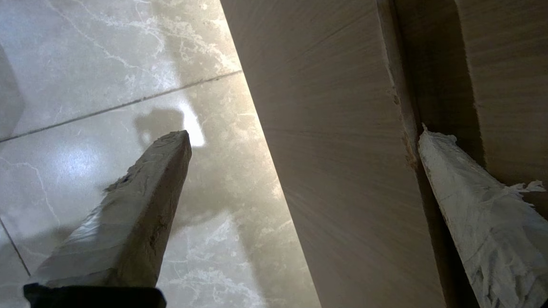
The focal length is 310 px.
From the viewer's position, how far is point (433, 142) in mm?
114

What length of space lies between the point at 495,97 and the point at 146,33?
54.4 centimetres

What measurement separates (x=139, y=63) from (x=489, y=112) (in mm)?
534

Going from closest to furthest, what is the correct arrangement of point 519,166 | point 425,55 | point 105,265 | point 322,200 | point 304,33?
point 105,265, point 519,166, point 425,55, point 304,33, point 322,200

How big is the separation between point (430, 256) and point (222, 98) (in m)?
0.483

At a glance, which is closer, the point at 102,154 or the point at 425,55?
the point at 425,55

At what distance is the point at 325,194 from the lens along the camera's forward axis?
0.228m

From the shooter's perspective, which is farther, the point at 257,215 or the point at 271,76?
the point at 257,215

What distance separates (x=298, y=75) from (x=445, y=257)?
13.5cm

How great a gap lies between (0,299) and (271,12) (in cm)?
61.6

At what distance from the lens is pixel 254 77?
0.307 metres

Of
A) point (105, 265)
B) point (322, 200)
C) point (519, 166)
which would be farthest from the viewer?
point (322, 200)

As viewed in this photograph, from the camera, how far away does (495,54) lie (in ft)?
0.305

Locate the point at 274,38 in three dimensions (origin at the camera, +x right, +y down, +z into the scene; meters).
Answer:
(0.000, -0.083, 0.220)

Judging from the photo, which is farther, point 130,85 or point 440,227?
point 130,85

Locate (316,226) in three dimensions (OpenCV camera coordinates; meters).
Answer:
(0.039, 0.066, 0.274)

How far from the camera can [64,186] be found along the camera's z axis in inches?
19.77

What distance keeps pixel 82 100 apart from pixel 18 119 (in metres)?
0.095

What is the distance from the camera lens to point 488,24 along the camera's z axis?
3.61 inches

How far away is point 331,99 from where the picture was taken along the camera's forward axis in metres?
0.170

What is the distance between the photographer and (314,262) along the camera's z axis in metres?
0.321

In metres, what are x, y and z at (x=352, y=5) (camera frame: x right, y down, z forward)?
(0.034, -0.065, 0.132)

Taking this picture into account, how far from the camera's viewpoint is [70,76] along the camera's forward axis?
19.45 inches
